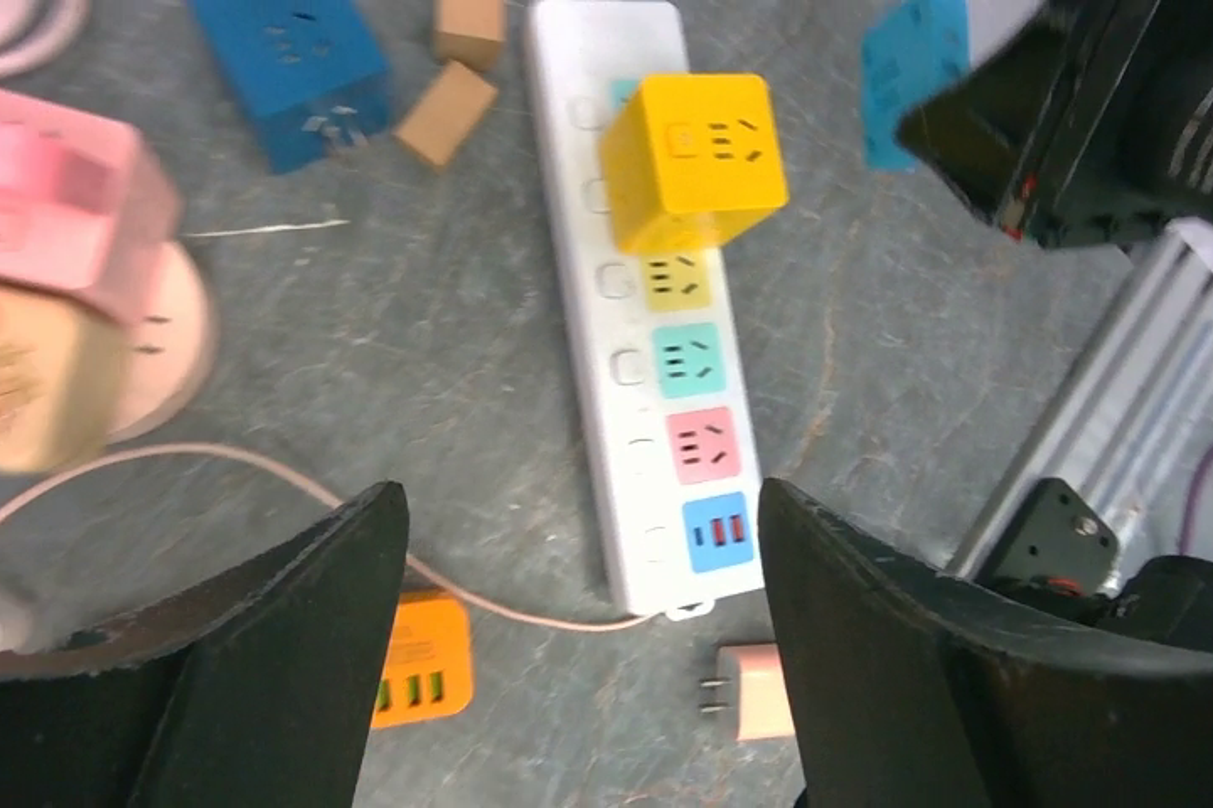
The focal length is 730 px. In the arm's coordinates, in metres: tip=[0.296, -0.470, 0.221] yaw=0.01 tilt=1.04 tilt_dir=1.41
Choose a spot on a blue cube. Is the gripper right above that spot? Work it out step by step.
Blue cube: at (293, 68)
Where the gripper would land: (467, 502)
Offset right in the image ≈ -0.078 m
Offset up in the image ≈ 0.171 m
Image right, in the arm's axes = (cos(yaw), sin(yaw)) = (cos(0.01), sin(0.01)) = (1.000, 0.010)
Image up, in the arm's axes = (-sin(yaw), cos(yaw)) = (-0.010, 1.000)
Move = offset right × image right + offset up × image up = -0.078 × (1.000, 0.010) + 0.171 × (-0.010, 1.000) = (-0.080, 0.170) m
Target = tip + move = (0.296, -0.470) + (-0.080, 0.170) = (0.216, -0.300) m
Length of the move = √((-0.080)² + 0.170²) = 0.188 m
Lined up (within 0.02 m)? 0.188 ≥ 0.02, so no
